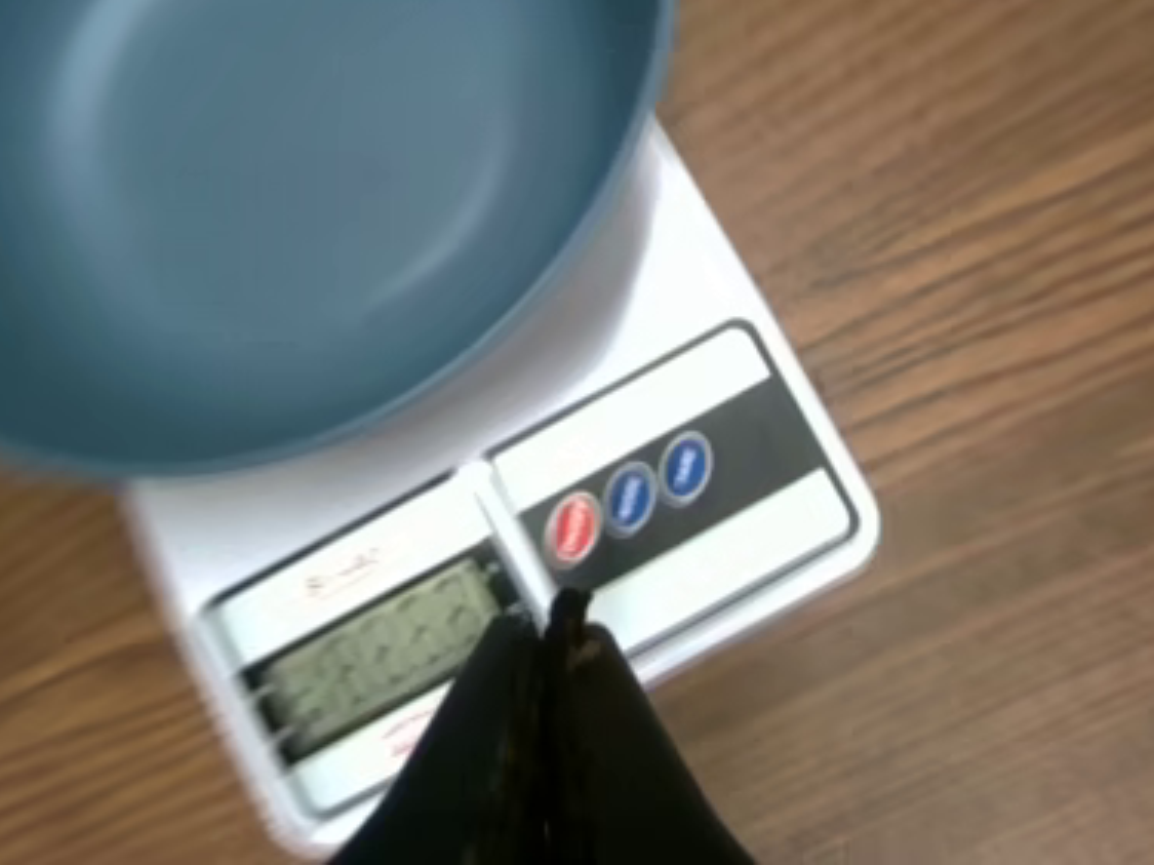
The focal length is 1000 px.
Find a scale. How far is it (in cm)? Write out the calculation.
Pixel: (623, 463)
Endpoints: (191, 667), (780, 334)
Size in the image = √((780 - 191)² + (667 - 334)²) = 677 px
True size ≈ 15.4 cm
Distance = focal length × true size / size in the image = 1000 × 15.4 / 677 = 22.7 cm
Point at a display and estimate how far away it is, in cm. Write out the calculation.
Pixel: (395, 647)
Endpoints: (272, 716), (493, 595)
Size in the image = √((493 - 272)² + (716 - 595)²) = 252 px
True size ≈ 5.7 cm
Distance = focal length × true size / size in the image = 1000 × 5.7 / 252 = 22.6 cm
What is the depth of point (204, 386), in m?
0.21
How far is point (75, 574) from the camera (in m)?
0.26
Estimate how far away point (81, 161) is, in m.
0.23
